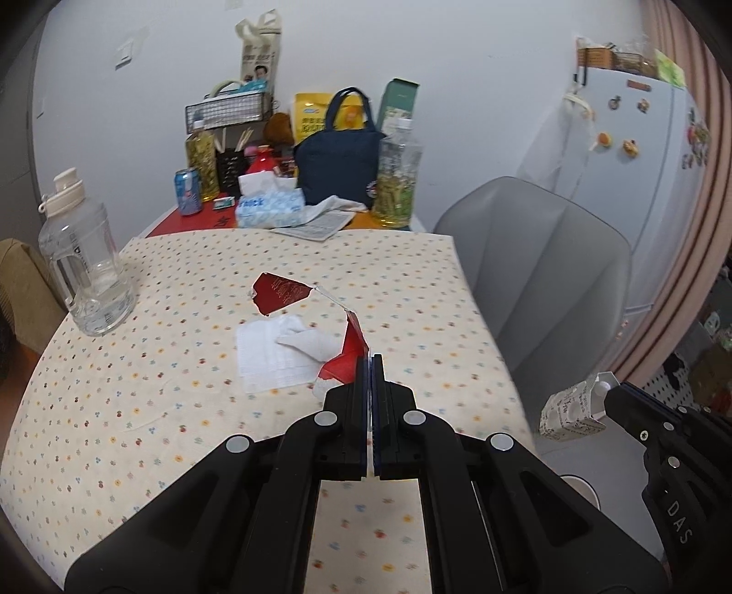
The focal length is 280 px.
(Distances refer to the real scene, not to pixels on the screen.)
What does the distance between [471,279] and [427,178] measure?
510mm

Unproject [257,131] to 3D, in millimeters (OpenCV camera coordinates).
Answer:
(-328, -491, 709)

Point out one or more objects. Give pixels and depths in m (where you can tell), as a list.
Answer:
- white tissue (275, 357): 0.289 m
- torn red wrapper (282, 293): 0.129 m
- table (137, 411): 0.203 m
- large clear water jug (87, 270)

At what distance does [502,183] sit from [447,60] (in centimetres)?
54.0

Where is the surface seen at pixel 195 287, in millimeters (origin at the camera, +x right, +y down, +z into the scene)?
(-257, -9, 370)

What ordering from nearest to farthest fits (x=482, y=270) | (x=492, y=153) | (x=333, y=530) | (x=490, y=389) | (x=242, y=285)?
(x=333, y=530) → (x=490, y=389) → (x=242, y=285) → (x=482, y=270) → (x=492, y=153)

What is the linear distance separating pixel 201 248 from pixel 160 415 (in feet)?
1.121

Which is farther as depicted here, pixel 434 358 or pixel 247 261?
pixel 247 261

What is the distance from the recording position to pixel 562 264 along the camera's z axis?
19.03 inches

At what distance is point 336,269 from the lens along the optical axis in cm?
44.0

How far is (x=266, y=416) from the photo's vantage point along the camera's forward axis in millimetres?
236

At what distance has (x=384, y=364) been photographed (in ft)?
0.993

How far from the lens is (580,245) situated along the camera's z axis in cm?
45.0

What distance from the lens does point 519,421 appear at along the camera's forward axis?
249 mm

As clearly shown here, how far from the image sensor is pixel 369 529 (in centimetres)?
16.2

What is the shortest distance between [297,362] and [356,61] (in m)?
0.913

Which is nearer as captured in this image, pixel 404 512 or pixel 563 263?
pixel 404 512

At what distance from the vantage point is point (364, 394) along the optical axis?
0.094 meters
